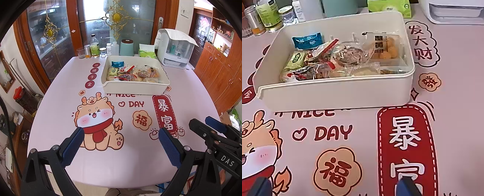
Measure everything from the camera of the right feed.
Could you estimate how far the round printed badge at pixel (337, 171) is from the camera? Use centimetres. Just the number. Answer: 35.2
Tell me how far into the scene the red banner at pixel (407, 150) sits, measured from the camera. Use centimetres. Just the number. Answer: 36.3
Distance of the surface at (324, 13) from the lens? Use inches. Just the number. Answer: 28.9
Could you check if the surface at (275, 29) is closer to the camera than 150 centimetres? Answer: Yes
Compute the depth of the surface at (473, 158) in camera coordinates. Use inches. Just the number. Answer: 13.2
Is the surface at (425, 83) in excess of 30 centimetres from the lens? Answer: Yes
